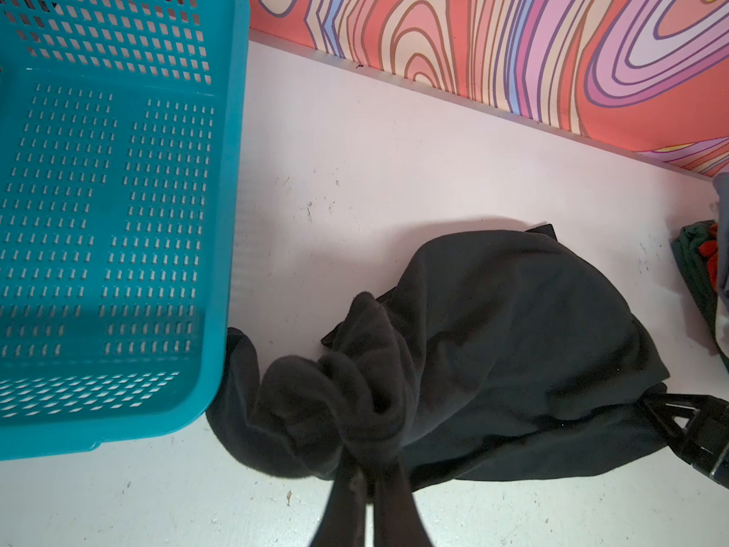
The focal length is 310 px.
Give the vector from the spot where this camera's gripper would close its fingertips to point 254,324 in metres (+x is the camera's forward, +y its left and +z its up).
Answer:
(0.206, 0.107, 0.003)

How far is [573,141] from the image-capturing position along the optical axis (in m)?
0.49

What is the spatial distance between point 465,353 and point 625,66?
0.44 metres

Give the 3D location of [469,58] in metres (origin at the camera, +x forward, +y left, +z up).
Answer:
(0.428, -0.148, 0.283)

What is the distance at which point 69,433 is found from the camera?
0.16 m

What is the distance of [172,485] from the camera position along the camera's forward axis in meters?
0.25

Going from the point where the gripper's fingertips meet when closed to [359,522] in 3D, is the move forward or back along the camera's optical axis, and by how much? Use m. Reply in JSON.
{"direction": "back", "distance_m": 0.034}

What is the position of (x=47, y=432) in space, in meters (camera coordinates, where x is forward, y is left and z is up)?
(0.162, 0.169, -0.079)

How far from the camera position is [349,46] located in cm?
42.5

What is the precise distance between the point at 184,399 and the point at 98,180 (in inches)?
9.75

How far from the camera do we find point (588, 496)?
342mm

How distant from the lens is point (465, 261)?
0.35 metres

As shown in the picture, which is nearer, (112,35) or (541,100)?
(112,35)

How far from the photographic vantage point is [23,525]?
0.23 meters

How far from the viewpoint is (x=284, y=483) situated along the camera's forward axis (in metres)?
0.28

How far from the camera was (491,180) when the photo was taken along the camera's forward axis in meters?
0.43

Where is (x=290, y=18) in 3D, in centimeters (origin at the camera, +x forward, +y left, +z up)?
(39.8, 9.8, 31.3)

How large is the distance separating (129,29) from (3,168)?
0.17 m

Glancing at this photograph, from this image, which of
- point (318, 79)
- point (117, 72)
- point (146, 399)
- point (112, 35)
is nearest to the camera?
point (146, 399)

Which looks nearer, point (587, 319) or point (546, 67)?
point (587, 319)

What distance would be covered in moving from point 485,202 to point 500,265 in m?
0.10

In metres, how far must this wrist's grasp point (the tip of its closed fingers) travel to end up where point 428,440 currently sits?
0.25

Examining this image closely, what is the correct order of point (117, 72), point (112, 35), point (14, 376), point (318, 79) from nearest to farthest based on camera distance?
point (14, 376), point (112, 35), point (117, 72), point (318, 79)

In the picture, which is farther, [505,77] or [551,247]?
[505,77]

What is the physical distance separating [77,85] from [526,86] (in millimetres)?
570

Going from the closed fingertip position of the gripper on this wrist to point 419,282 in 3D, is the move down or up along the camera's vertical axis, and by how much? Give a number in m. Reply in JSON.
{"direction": "up", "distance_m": 0.040}

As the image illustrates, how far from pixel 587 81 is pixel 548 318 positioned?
343mm
